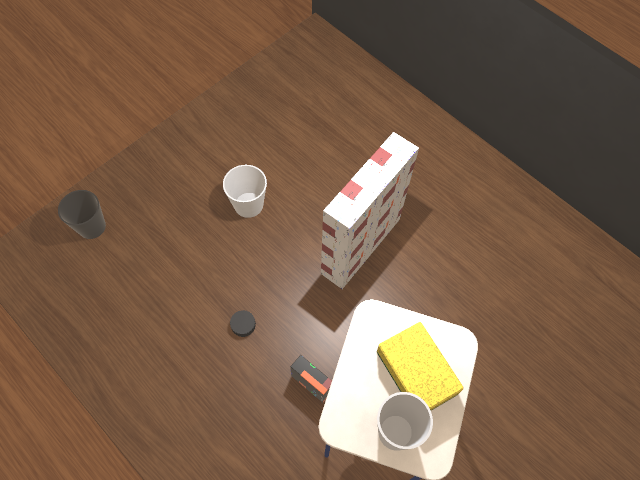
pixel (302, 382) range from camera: 1.129 m
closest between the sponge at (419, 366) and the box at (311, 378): the sponge
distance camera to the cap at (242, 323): 1.184 m
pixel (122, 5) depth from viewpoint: 2.849 m
